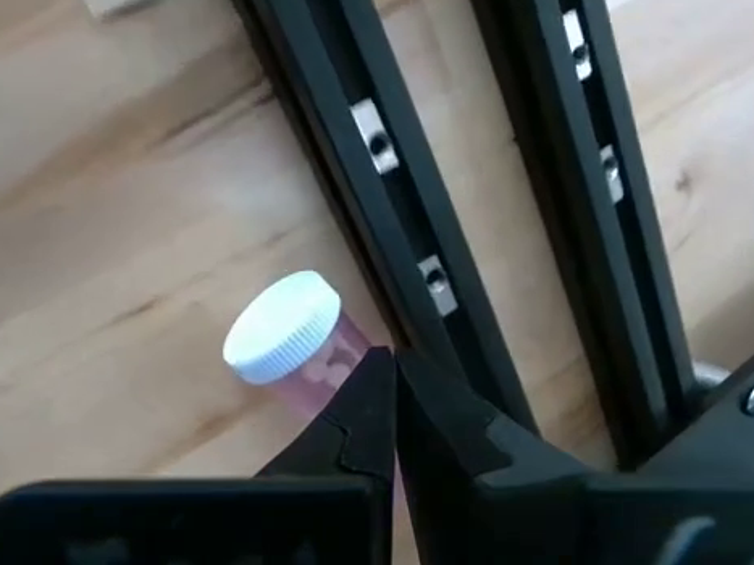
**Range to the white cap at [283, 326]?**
11.5 centimetres, roughly.

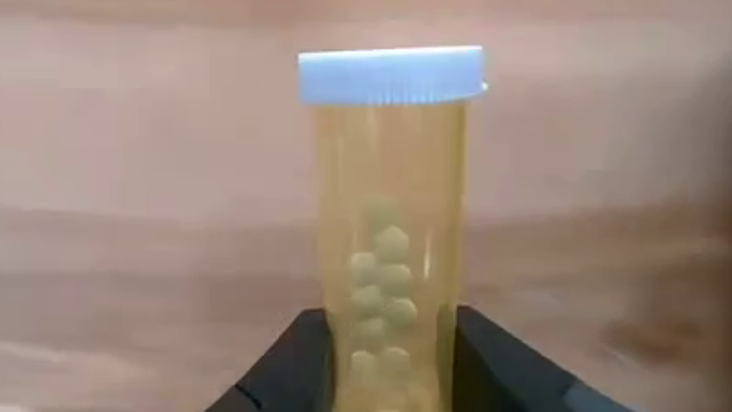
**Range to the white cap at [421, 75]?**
8.3 centimetres, roughly.

